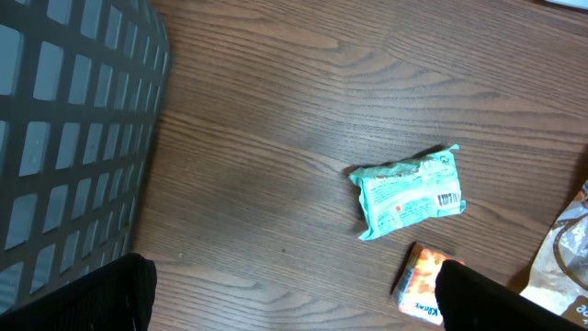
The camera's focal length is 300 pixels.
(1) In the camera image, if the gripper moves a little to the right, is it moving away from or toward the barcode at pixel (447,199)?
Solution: toward
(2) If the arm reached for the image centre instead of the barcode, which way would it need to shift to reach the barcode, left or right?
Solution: right
